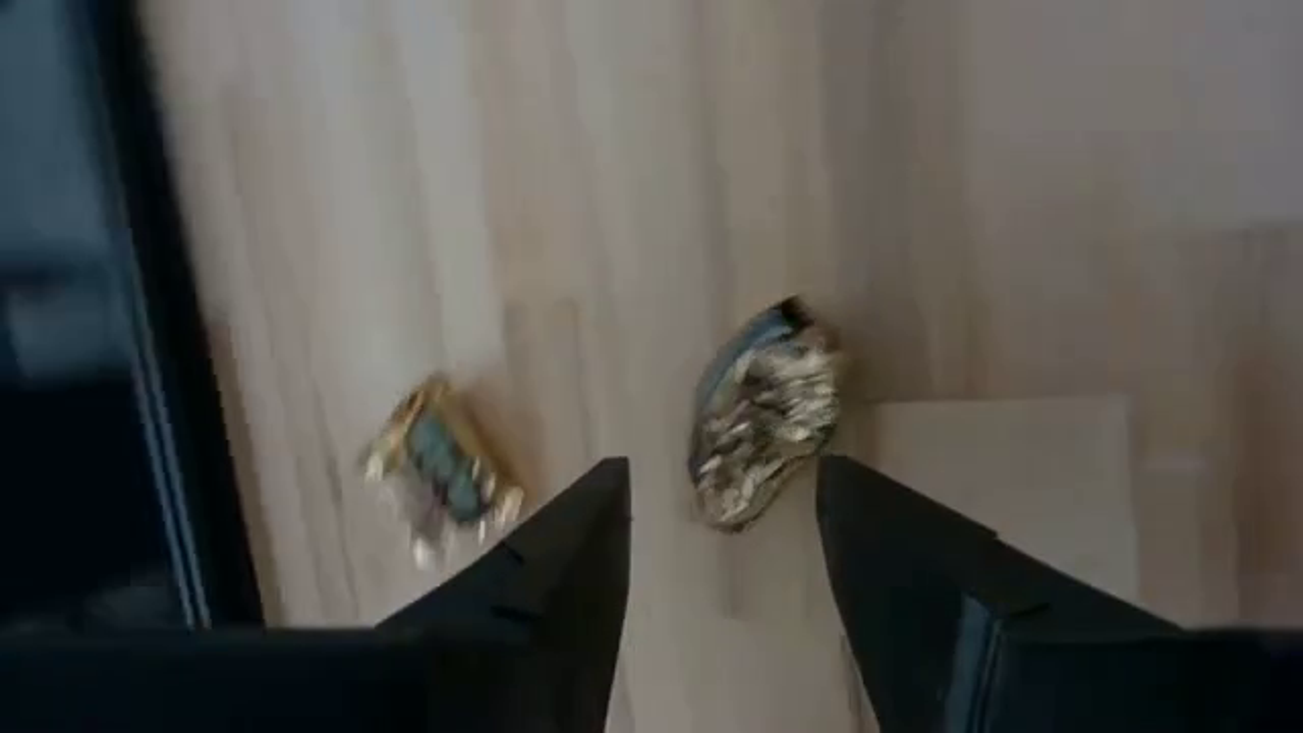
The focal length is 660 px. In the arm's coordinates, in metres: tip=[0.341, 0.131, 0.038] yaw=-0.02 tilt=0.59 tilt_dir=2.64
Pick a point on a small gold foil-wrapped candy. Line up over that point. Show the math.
Small gold foil-wrapped candy: at (766, 389)
Where the gripper would land: (776, 456)
Offset right in the picture ≈ -0.002 m
Offset up in the picture ≈ 0.013 m
Picture right, in the arm's axes = (cos(yaw), sin(yaw)) = (cos(-0.02), sin(-0.02)) = (1.000, -0.020)
Picture up, in the arm's axes = (-sin(yaw), cos(yaw)) = (0.020, 1.000)
Move = offset right × picture right + offset up × picture up = -0.002 × (1.000, -0.020) + 0.013 × (0.020, 1.000) = (-0.002, 0.013) m
Goal = tip + move = (0.341, 0.131) + (-0.002, 0.013) = (0.339, 0.144) m
Distance to move = √((-0.002)² + 0.013²) = 0.013 m
Lined up before moving (within 0.02 m)? 0.013 < 0.02, so yes
